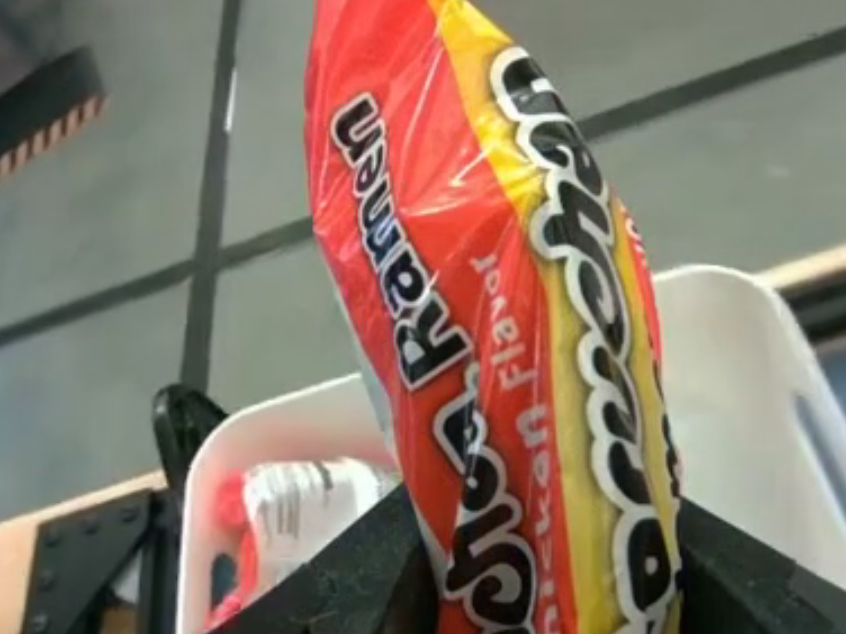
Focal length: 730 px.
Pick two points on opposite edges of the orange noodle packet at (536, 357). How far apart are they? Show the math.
True size ≈ 3.3 cm
Opposite edges: (387, 397), (657, 325)
Apparent size = sqrt((657 - 387)^2 + (397 - 325)^2) = 279 px
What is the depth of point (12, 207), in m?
2.19
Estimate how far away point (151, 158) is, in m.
2.07
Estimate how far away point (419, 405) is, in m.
0.09
